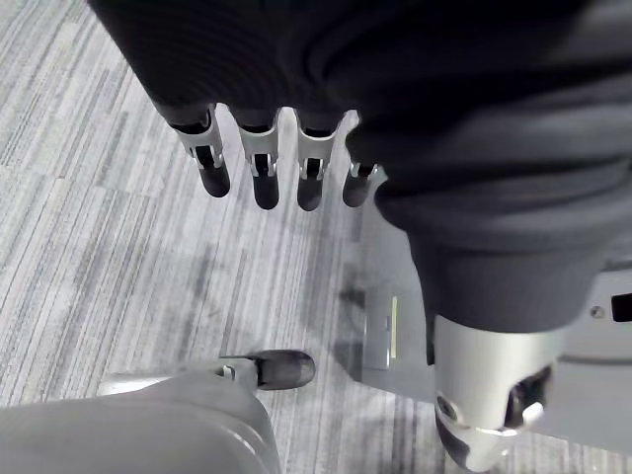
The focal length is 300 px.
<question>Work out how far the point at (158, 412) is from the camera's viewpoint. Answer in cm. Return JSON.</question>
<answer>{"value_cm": 17.2}</answer>
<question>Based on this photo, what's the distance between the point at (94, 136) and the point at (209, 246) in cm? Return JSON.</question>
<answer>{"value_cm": 33.9}</answer>
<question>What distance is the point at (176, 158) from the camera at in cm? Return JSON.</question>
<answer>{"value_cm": 64.4}</answer>
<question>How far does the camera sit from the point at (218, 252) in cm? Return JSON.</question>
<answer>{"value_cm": 60.3}</answer>
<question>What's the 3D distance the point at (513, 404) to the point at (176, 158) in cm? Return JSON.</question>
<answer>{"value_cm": 71.2}</answer>
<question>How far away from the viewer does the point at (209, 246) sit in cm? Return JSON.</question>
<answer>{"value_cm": 60.3}</answer>
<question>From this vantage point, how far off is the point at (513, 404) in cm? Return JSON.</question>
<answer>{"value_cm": 8.1}</answer>
